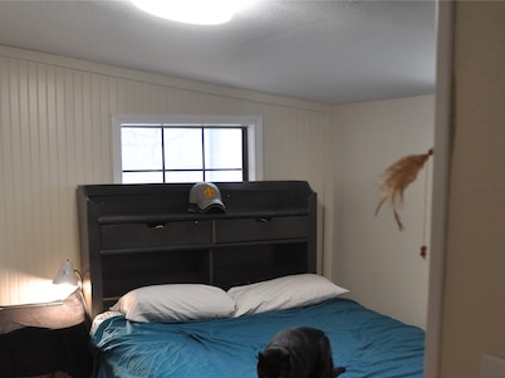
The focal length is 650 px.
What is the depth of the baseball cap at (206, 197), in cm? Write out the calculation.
Endpoints: (188, 204), (224, 204)
True span ≈ 22.9 cm
Apparent span = 224 - 188 = 36 px
Depth = focal length × true span / apparent span = 650 × 22.9 / 36 = 413.5 cm
